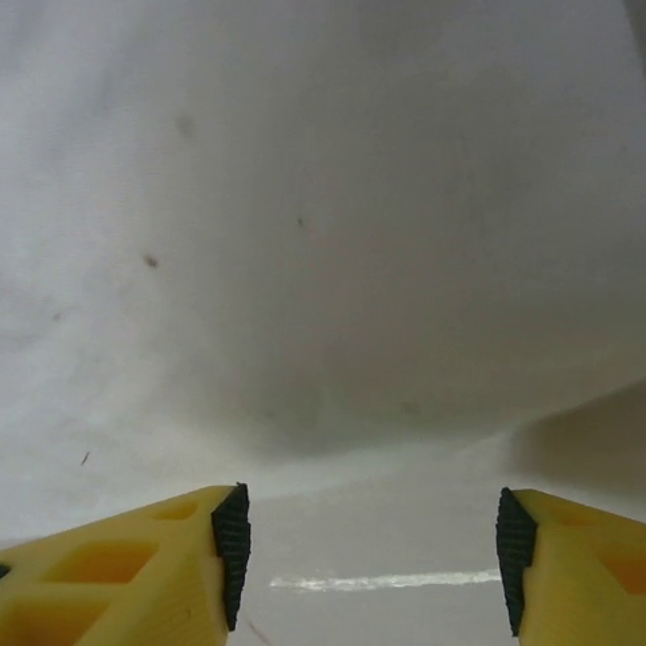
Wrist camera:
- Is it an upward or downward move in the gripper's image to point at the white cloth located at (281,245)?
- Shift up.
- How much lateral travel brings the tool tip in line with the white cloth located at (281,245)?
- 1.7cm left, roughly.
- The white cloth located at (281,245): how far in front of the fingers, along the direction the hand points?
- 2.4cm ahead.
